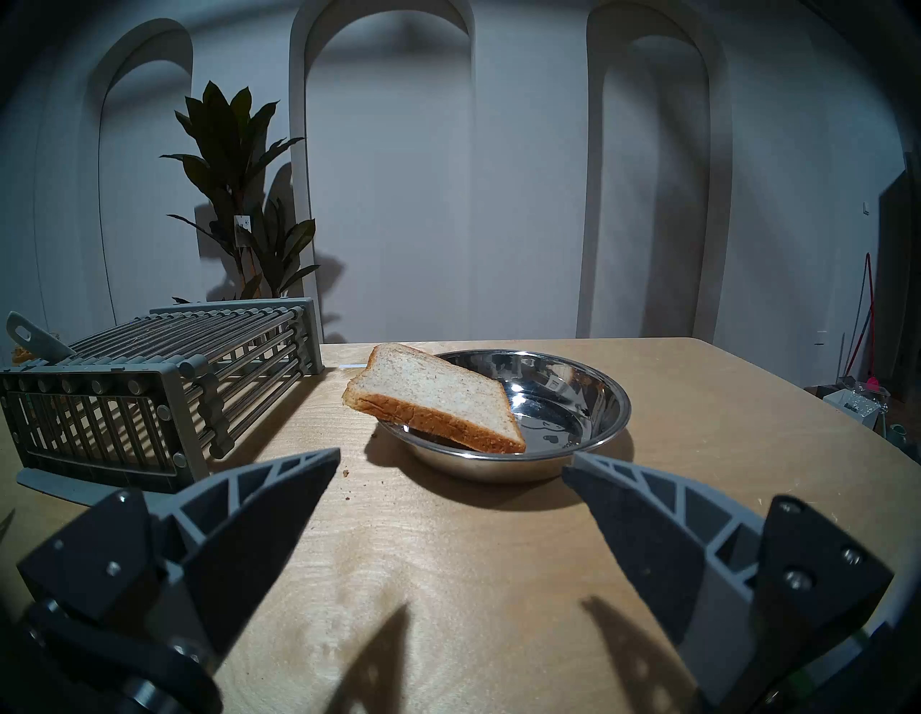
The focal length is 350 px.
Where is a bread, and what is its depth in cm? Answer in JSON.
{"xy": [439, 390], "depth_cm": 29.2}
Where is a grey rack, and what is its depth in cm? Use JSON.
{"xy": [155, 390], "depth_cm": 18.1}
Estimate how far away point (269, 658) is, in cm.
11.7
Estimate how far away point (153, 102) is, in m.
1.383
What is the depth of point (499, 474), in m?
0.199
